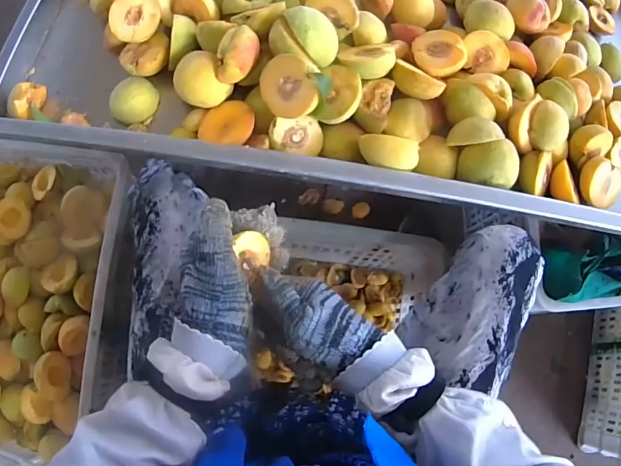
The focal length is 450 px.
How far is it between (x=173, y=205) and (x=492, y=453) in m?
0.395

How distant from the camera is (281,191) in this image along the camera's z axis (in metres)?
0.896

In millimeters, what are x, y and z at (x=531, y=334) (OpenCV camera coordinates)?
(504, 236, 919)

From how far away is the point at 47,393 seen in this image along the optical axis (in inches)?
21.69

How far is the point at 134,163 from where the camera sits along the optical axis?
664mm

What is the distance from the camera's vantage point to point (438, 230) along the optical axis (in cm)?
89.1

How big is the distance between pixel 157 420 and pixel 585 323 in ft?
3.159

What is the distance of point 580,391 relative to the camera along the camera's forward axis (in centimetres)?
85.6

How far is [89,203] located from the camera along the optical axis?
636mm

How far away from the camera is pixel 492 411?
34.3cm

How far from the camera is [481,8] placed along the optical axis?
49.8 centimetres

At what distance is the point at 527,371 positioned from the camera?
0.901 m

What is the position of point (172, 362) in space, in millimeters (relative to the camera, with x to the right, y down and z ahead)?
(-103, 99, 317)

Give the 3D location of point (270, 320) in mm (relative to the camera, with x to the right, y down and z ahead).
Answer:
(-34, 73, 371)
